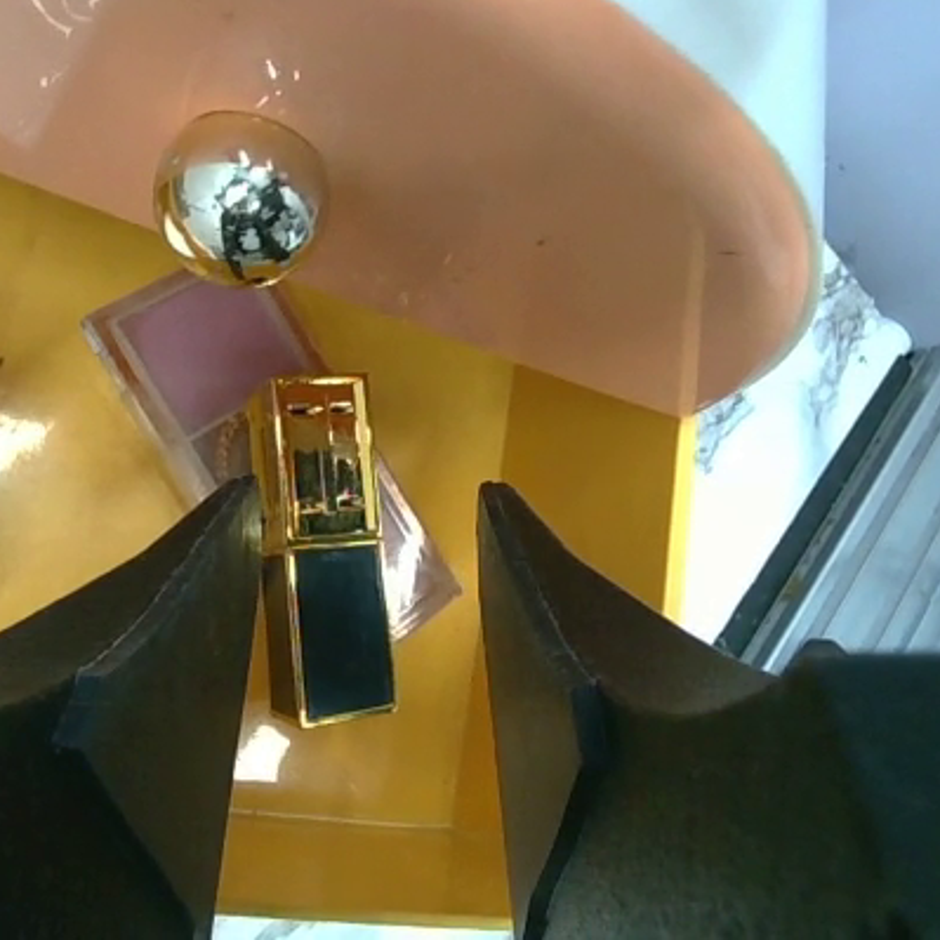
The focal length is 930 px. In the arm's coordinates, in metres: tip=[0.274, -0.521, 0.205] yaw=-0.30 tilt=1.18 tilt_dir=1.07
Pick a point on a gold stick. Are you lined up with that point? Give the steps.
Gold stick: pixel (323, 573)
Going straight down, the gripper lands at: (231, 547)
Gap right in the picture ~ 0.012 m
Gap up in the picture ~ -0.008 m
Picture right, in the arm's axes = (cos(yaw), sin(yaw)) = (cos(-0.30), sin(-0.30)) = (0.955, -0.296)
Picture up, in the arm's axes = (-sin(yaw), cos(yaw)) = (0.296, 0.955)
Move = gap right * picture right + gap up * picture up = 0.012 * (0.955, -0.296) + (-0.008) * (0.296, 0.955) = (0.009, -0.011) m
New position = tip + move = (0.274, -0.521) + (0.009, -0.011) = (0.283, -0.532) m
Distance to move = sqrt(0.009**2 + (-0.011)**2) = 0.014 m
Lined up (within 0.02 m)? 0.014 < 0.02, so yes
